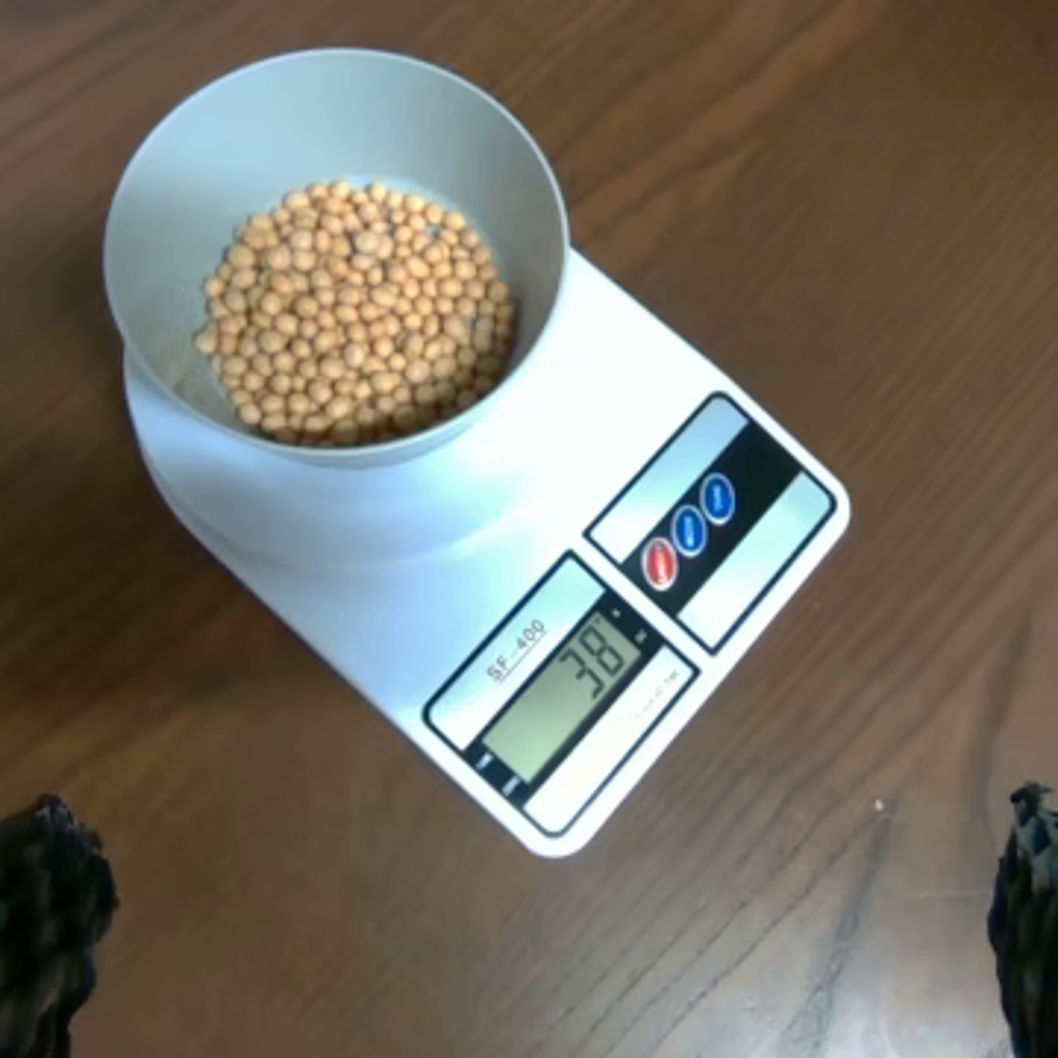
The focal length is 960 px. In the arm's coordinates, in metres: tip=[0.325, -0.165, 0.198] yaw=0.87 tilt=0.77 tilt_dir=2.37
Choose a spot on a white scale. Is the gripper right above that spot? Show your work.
White scale: at (618, 383)
Spot straight below the gripper: (504, 844)
Gap right in the image ≈ 0.033 m
Gap up in the image ≈ 0.141 m
Image right, in the arm's axes = (cos(yaw), sin(yaw)) = (cos(0.87), sin(0.87)) = (0.645, 0.764)
Image up, in the arm's axes = (-sin(yaw), cos(yaw)) = (-0.764, 0.645)
Move = gap right × image right + gap up × image up = 0.033 × (0.645, 0.764) + 0.141 × (-0.764, 0.645) = (-0.086, 0.116) m
Goal = tip + move = (0.325, -0.165) + (-0.086, 0.116) = (0.239, -0.049) m
Distance to move = √((-0.086)² + 0.116²) = 0.144 m
Lined up (within 0.02 m)? 0.144 ≥ 0.02, so no
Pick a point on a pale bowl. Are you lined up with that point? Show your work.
Pale bowl: at (166, 204)
Spot straight below the gripper: (504, 844)
Gap right in the image ≈ -0.098 m
Gap up in the image ≈ 0.166 m
Image right, in the arm's axes = (cos(yaw), sin(yaw)) = (cos(0.87), sin(0.87)) = (0.645, 0.764)
Image up, in the arm's axes = (-sin(yaw), cos(yaw)) = (-0.764, 0.645)
Move = gap right × image right + gap up × image up = -0.098 × (0.645, 0.764) + 0.166 × (-0.764, 0.645) = (-0.190, 0.032) m
Goal = tip + move = (0.325, -0.165) + (-0.190, 0.032) = (0.135, -0.133) m
Distance to move = √((-0.190)² + 0.032²) = 0.193 m
Lined up (within 0.02 m)? 0.193 ≥ 0.02, so no
